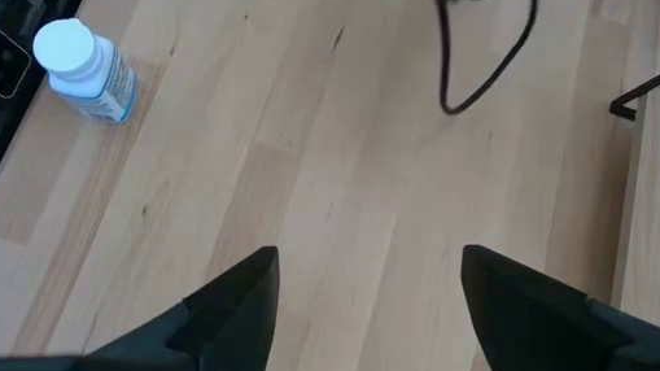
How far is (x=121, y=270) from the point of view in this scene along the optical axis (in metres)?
0.34

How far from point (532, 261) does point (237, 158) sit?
276mm

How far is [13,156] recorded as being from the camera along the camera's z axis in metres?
0.36

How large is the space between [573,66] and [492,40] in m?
0.09

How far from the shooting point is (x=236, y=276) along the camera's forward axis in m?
0.09

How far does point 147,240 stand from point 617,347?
349 millimetres

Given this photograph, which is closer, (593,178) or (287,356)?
(287,356)

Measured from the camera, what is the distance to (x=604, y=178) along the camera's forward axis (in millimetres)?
400

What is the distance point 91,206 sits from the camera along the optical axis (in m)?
0.35

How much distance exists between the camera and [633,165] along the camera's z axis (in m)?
0.36

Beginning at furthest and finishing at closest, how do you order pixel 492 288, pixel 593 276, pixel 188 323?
pixel 593 276
pixel 492 288
pixel 188 323

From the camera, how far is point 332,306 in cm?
35.1

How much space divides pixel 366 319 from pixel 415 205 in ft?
0.35

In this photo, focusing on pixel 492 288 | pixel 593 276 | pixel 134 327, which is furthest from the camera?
pixel 593 276

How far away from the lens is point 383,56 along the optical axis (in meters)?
0.41

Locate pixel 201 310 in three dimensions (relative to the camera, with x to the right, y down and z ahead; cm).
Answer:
(-2.1, 2.1, 7.1)

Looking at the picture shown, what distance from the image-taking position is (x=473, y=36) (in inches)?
16.63

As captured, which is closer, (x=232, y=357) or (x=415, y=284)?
(x=232, y=357)

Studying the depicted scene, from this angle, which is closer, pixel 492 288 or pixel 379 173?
pixel 492 288

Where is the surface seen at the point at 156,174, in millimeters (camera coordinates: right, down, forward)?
(-147, -9, 363)

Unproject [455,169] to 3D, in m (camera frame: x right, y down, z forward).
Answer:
(0.115, -0.015, 0.389)

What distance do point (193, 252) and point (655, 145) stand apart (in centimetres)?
40.5

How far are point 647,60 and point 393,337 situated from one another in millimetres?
387
